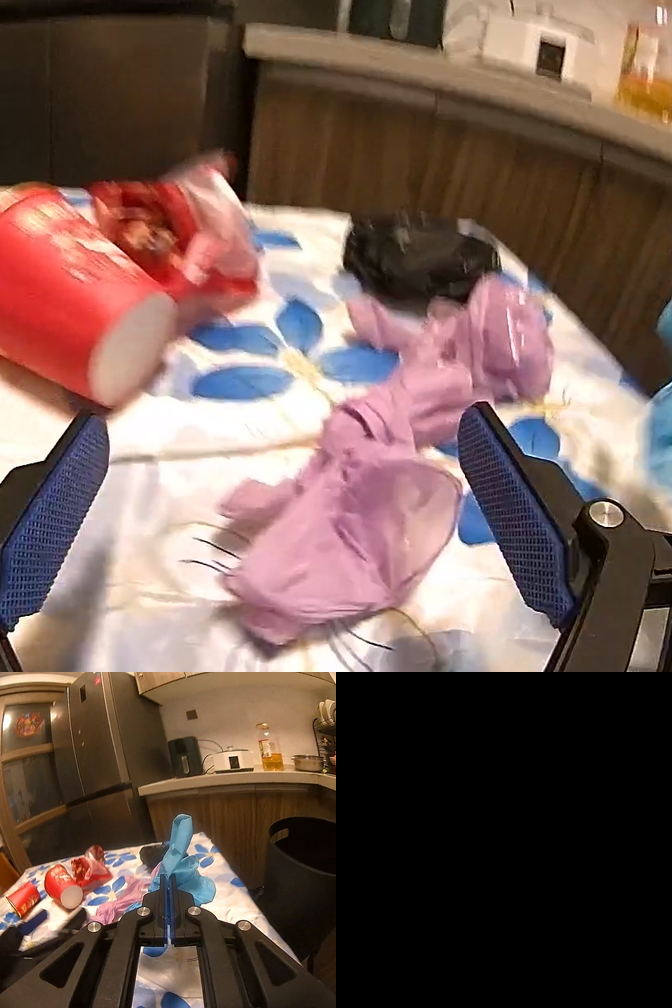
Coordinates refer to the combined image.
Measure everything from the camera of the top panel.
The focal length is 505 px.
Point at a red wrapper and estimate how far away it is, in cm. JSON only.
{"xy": [175, 236], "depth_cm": 24.1}
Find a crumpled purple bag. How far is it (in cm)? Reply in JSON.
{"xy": [373, 484], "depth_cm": 14.1}
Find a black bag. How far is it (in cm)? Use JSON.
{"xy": [414, 252], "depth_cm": 29.7}
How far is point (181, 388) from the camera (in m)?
0.209
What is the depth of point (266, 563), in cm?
11.9
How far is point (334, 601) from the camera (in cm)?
11.6
